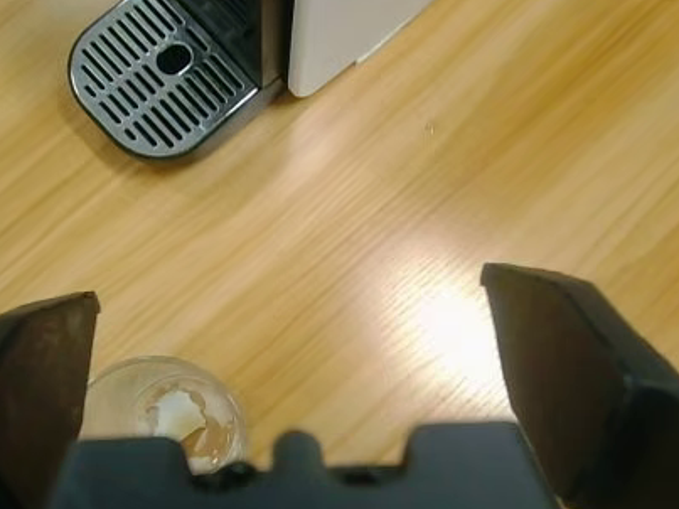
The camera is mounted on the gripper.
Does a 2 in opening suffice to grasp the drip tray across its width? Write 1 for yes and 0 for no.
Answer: 0
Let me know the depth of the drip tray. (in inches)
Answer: 10.2 in
